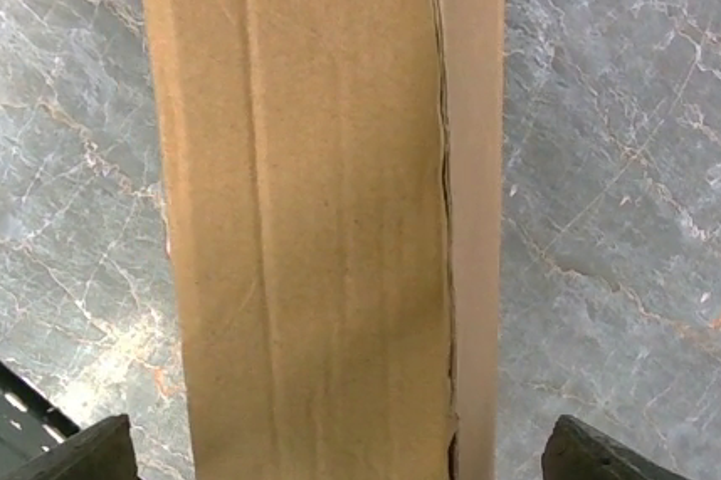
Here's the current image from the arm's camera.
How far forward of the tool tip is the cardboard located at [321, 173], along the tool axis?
1.6 cm
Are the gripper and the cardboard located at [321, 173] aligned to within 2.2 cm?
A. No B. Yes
A
